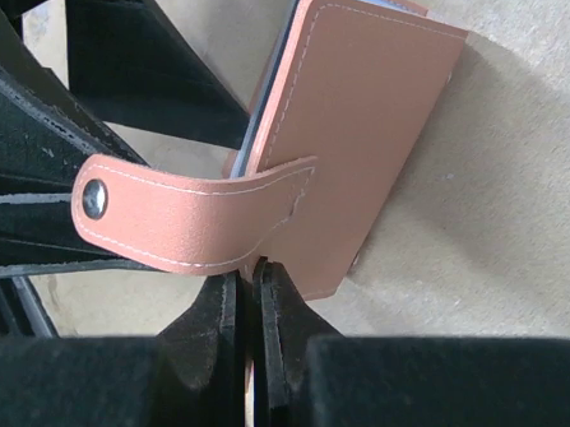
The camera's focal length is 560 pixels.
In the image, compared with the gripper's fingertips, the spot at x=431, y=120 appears higher.
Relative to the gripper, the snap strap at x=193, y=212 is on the left.
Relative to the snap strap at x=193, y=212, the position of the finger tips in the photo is lower.
